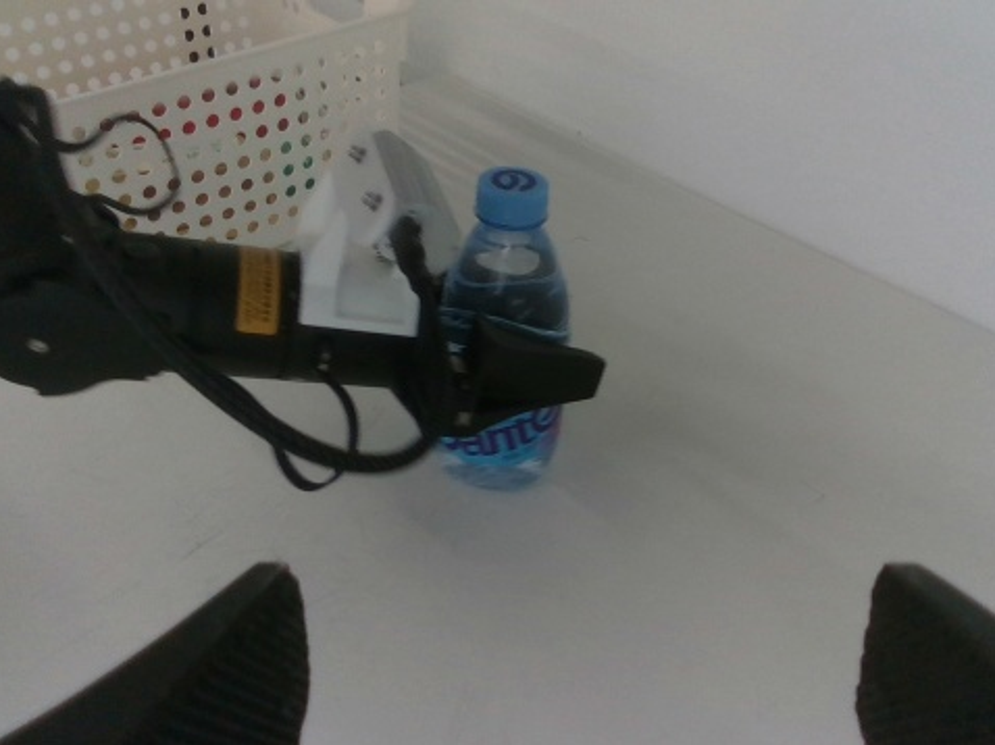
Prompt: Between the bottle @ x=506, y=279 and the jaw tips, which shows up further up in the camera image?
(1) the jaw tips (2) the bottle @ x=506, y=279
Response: (2)

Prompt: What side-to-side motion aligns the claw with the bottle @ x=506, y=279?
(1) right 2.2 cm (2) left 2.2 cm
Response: (2)

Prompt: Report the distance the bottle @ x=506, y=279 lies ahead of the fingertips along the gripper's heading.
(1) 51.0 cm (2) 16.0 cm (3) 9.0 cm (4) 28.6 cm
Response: (4)

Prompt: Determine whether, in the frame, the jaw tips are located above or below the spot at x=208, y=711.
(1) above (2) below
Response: (1)

